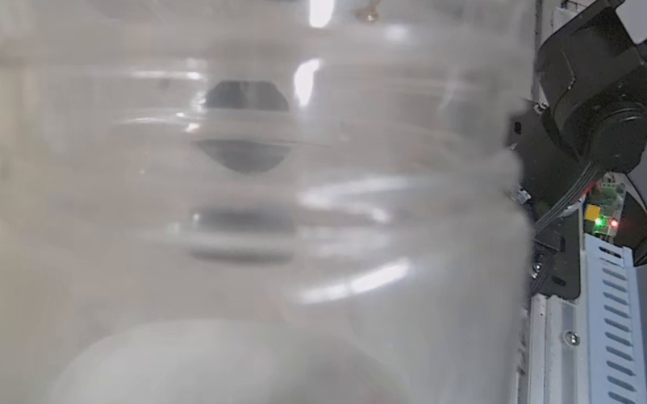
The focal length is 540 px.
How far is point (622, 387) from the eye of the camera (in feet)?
1.386

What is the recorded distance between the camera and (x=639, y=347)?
445mm

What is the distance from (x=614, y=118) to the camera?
1.308ft

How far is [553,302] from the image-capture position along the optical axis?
0.445 metres

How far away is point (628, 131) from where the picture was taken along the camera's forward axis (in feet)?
1.332

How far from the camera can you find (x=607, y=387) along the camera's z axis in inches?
16.51

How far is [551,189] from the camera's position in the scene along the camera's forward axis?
1.476ft

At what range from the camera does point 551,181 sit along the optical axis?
1.466ft
